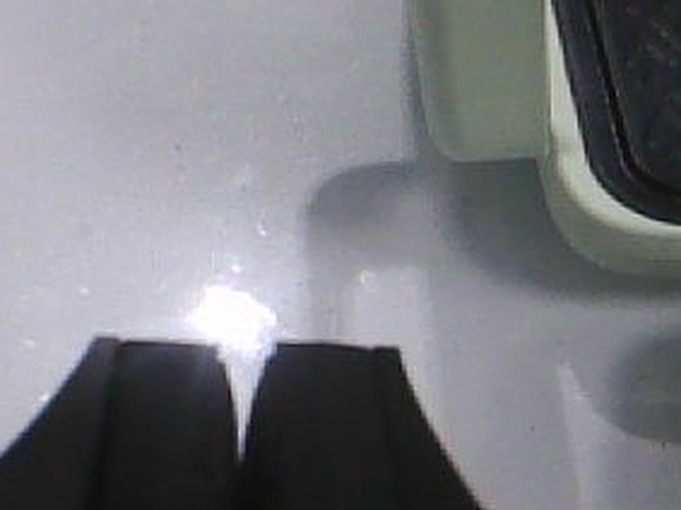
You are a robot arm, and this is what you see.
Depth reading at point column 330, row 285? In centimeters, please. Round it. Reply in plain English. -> Point column 330, row 285 lies at roughly 41 cm from the camera.
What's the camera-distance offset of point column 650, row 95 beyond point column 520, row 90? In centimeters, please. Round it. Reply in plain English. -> Relative to point column 520, row 90, point column 650, row 95 is further back by 9 cm.
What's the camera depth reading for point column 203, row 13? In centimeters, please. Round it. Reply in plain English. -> In this image, the depth of point column 203, row 13 is roughly 49 cm.
